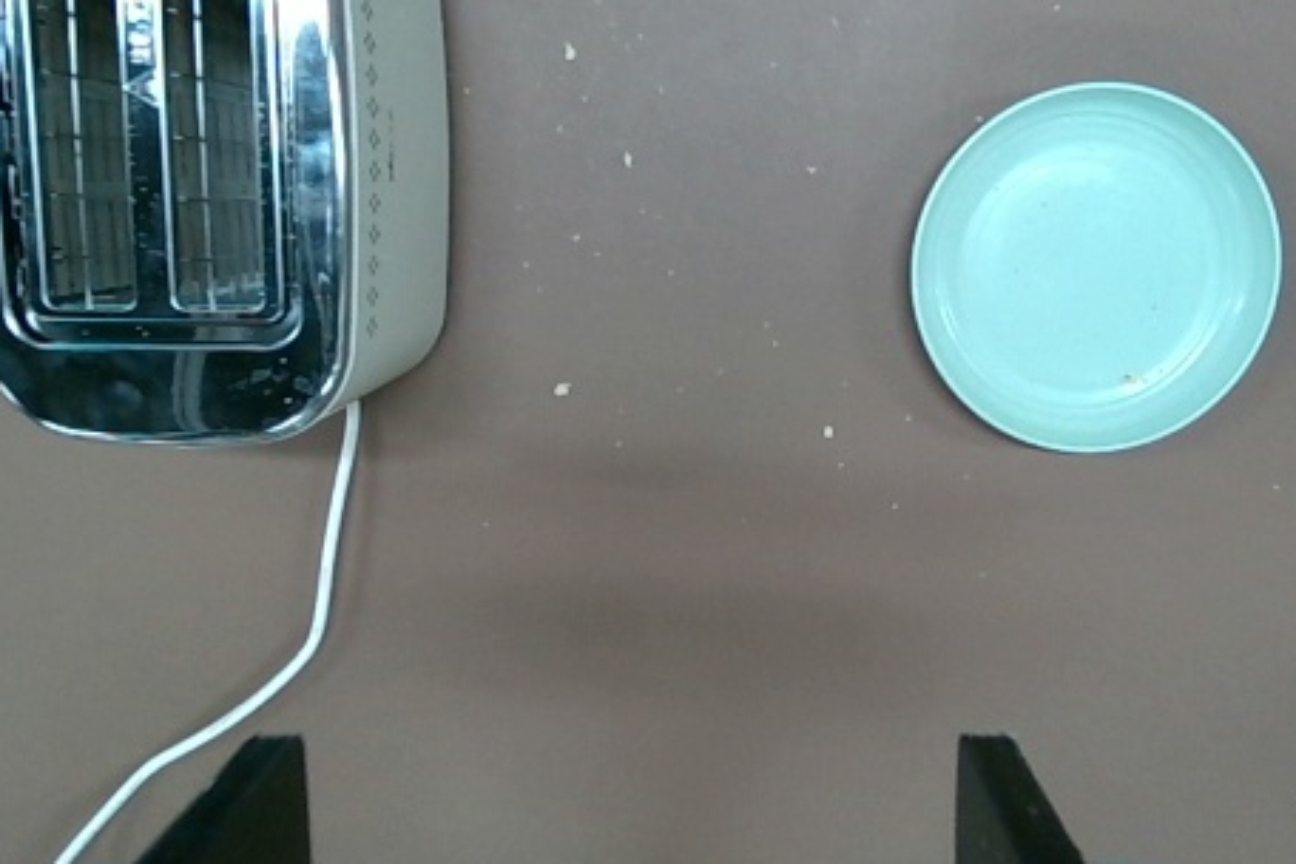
What distance separates the toaster from the camera? Report lengths in centimeters. Format: JSON
Answer:
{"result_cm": 44.2}
Does the blue plate at [1098, 257] stretch wider than 40 centimetres? Format: JSON
Answer:
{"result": false}
If you stretched a string from the toaster at [200, 32] straight to the blue plate at [1098, 257], how long would it be? Report lengths in centimeters. Format: JSON
Answer:
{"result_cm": 45.4}
